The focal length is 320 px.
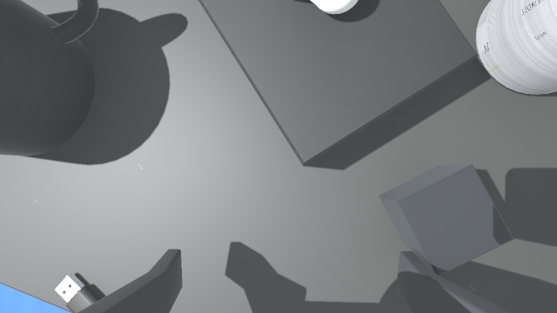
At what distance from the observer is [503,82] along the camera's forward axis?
18.4 cm

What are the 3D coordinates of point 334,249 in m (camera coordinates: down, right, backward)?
(0.055, 0.033, -0.193)

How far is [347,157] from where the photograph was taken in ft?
0.638

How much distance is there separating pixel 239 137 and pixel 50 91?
4.10 inches

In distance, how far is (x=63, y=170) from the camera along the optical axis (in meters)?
0.206

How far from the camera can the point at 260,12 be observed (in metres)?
0.162

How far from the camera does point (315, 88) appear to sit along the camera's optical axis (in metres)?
0.158

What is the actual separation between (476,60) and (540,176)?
0.251 feet

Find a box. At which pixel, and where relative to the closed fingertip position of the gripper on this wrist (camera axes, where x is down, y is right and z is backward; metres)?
(338, 61), offset (-0.103, 0.023, 0.002)

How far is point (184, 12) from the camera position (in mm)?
206

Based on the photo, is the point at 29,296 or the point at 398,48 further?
the point at 29,296

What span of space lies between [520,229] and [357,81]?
0.131 m

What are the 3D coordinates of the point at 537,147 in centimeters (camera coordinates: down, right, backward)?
(-0.5, 15.0, -18.8)

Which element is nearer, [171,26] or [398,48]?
[398,48]

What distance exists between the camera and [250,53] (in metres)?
0.161

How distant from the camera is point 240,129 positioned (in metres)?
0.200

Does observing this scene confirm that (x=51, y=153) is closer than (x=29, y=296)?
Yes

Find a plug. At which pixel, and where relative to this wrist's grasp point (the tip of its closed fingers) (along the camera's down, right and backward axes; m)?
(77,293), offset (0.025, -0.126, -0.032)

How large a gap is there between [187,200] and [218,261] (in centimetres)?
4.2

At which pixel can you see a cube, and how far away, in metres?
(446, 216), 0.151 metres
